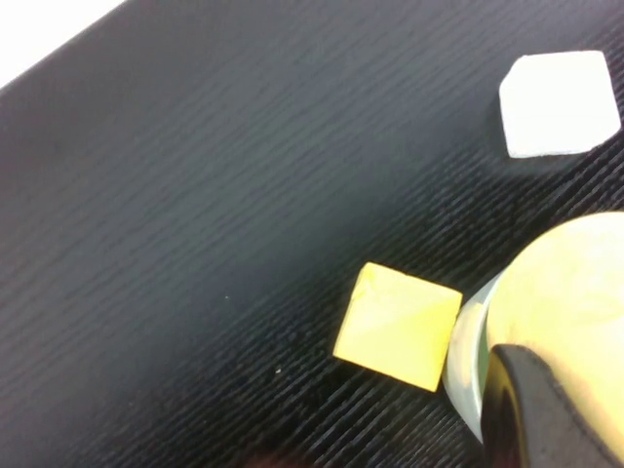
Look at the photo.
> checking depth order, the spot at (344, 178) or the spot at (490, 401) nearer the camera? Reply in plain English.
The spot at (490, 401) sits closer.
> Quick one: the spot at (427, 342) or the spot at (443, 100), which is farther out from the camera? Reply in plain English.
That would be the spot at (443, 100).
> If you stretched a string from the spot at (344, 178) straight to the spot at (22, 144), how long would it be? Reply in plain English.
It's about 6.0 inches.
